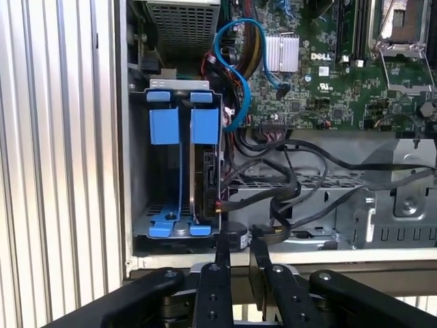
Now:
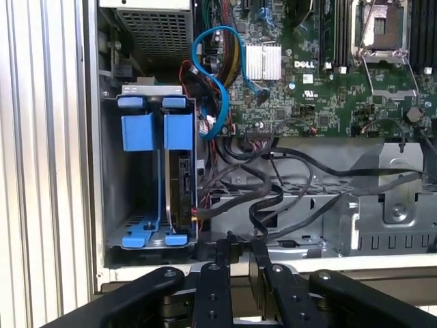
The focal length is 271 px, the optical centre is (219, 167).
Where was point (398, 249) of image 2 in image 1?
[406, 241]
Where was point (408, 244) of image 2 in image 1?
[416, 237]
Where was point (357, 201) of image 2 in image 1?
[374, 196]
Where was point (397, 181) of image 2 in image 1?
[411, 177]
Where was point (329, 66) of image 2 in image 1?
[346, 59]
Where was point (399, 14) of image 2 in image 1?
[418, 6]
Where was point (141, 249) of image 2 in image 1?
[166, 238]
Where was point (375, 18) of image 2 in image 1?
[395, 10]
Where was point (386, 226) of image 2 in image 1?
[396, 219]
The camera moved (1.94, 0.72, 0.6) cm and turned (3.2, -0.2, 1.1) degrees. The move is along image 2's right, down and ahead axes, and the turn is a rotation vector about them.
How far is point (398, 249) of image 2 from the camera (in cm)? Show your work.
Same point in image 1: (406, 241)
Lens distortion: small
Corrected for the turn = (406, 241) rotated by (-3.2, 0.2, -1.1) degrees = (412, 254)
Shift in x = 412 − 398 = 14 px
Pixels from centre = 412 − 219 = 193 px
Depth = (focal length × move right − pixels from centre × move ahead) ÷ shift = (271 × 1.94 − 193 × 0.6) ÷ 14 = (525.74 − 115.8) ÷ 14 = 409.94 ÷ 14 = 29.3 cm
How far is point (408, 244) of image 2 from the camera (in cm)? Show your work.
Same point in image 1: (416, 237)
Lens distortion: small
Corrected for the turn = (416, 237) rotated by (-3.2, 0.2, -1.1) degrees = (422, 250)
Shift in x = 422 − 408 = 14 px
Pixels from centre = 422 − 219 = 203 px
Depth = (focal length × move right − pixels from centre × move ahead) ÷ shift = (271 × 1.94 − 203 × 0.6) ÷ 14 = (525.74 − 121.8) ÷ 14 = 403.94 ÷ 14 = 28.9 cm
